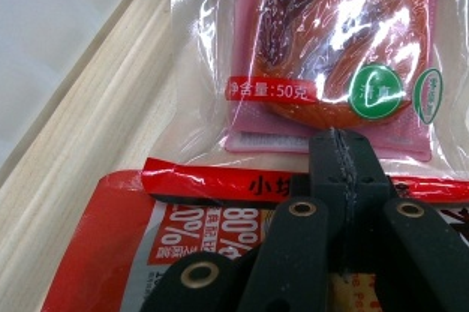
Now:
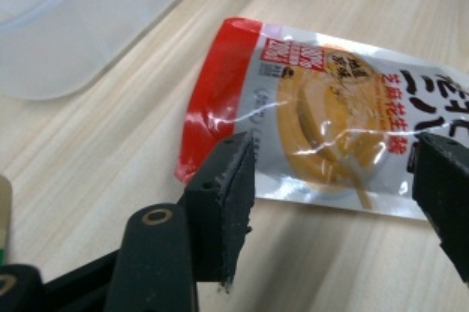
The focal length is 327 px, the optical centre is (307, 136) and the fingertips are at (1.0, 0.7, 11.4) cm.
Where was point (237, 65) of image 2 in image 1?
[105, 287]
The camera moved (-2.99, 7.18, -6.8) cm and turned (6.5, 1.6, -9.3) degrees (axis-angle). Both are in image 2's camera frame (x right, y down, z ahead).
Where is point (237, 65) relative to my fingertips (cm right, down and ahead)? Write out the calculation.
Same point in image 1: (105, 287)
Lens distortion: small
Corrected for the turn = (105, 287) rotated by (-6.5, -1.6, 9.3) degrees = (53, 299)
Disparity in y = 299 - 65 = 234 px
Pixels from centre = 299 - 136 = 163 px
Depth = (focal length * move down - pixels from centre * move ahead) / disparity = (327 * 7.18 - 163 * (-6.8)) / 234 = (2347.86 - (-1108.4)) / 234 = 3456.26 / 234 = 14.8 cm
Right of the camera = (x - centre x) * depth / focal length = (237 - 307) * 14.8 / 327 = -3.2 cm
Down from the camera = (y - centre y) * depth / focal length = (65 - 136) * 14.8 / 327 = -3.2 cm
From the fingertips = (right, down, depth) - fingertips = (-3.2, -3.2, 14.8) - (1.0, 0.7, 11.4) = (-4.2, -3.9, 3.4) cm
Between the fingers? no
